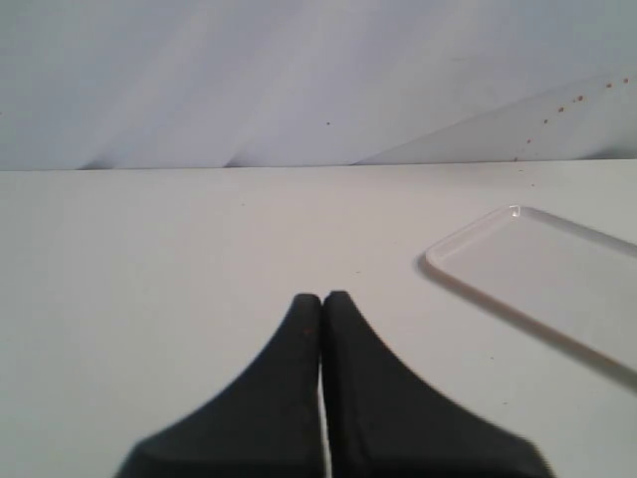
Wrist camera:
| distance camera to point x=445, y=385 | 35.1 centimetres |
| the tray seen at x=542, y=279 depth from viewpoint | 46.1 centimetres |
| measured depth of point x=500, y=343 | 38.9 centimetres |
